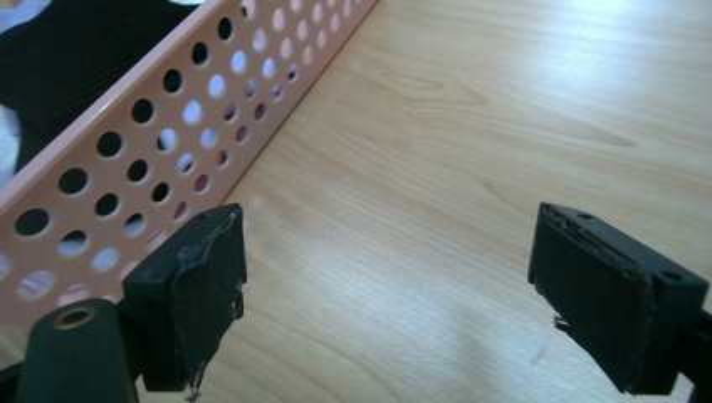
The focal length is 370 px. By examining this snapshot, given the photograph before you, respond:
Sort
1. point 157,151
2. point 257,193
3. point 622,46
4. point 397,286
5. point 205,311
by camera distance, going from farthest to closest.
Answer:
point 622,46, point 257,193, point 397,286, point 157,151, point 205,311

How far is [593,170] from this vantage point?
6.75 inches

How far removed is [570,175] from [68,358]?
0.621ft

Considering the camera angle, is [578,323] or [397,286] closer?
[578,323]

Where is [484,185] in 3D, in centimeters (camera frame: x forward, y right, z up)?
(17.3, 6.1, 0.7)

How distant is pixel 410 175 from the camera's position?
0.180 m

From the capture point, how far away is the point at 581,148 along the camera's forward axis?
0.178 meters

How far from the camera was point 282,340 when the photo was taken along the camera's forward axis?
0.148m

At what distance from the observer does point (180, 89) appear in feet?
0.427

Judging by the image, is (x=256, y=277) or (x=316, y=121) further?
(x=316, y=121)

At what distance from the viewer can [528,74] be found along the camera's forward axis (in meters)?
0.205

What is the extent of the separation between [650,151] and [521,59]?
0.083m

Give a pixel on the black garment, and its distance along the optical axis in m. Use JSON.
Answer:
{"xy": [74, 51], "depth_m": 0.190}

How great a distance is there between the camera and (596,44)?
0.691ft

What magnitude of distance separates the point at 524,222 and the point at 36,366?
0.165 metres

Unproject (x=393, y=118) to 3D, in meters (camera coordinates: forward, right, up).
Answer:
(0.199, 0.021, 0.045)

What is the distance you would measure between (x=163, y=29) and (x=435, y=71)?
16.0 centimetres

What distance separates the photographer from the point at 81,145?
0.105 m
